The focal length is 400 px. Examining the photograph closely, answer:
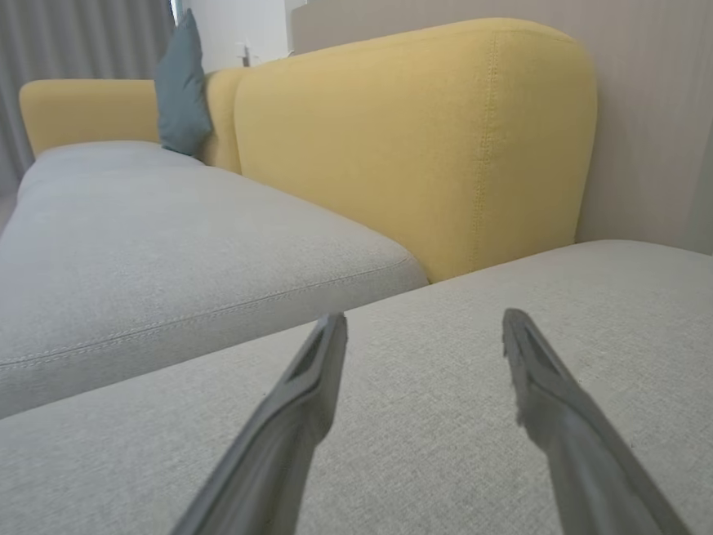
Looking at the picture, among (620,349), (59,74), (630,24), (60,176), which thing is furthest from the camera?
(59,74)

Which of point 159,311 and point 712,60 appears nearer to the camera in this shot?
point 159,311

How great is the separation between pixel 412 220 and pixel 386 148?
141 mm

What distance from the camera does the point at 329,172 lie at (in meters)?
0.913

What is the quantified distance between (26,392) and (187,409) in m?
0.243

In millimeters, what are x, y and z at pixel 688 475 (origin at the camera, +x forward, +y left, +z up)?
(159, -157, -100)

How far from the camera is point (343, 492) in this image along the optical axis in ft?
0.574

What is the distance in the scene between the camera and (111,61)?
3087 mm

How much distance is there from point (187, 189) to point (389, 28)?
0.717 metres

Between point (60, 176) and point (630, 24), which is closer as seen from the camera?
point (630, 24)

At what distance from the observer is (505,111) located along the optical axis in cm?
54.4

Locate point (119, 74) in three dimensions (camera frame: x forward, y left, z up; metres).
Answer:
(3.131, 1.659, 1.364)

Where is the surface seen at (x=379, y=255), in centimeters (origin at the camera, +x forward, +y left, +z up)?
(60.4, -3.6, 1.8)

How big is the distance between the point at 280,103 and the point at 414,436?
1059 mm

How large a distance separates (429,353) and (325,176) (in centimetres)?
72.2

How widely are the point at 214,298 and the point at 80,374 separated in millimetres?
140

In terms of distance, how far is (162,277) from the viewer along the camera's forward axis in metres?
0.502

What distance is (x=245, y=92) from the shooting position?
1.328 metres

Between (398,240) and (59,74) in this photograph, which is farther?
(59,74)

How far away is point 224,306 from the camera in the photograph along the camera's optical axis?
0.478 meters

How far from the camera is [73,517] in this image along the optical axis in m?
0.180

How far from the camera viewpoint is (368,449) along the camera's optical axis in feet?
0.645

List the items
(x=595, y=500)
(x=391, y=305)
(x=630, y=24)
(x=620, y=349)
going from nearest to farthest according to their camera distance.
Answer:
1. (x=595, y=500)
2. (x=620, y=349)
3. (x=391, y=305)
4. (x=630, y=24)
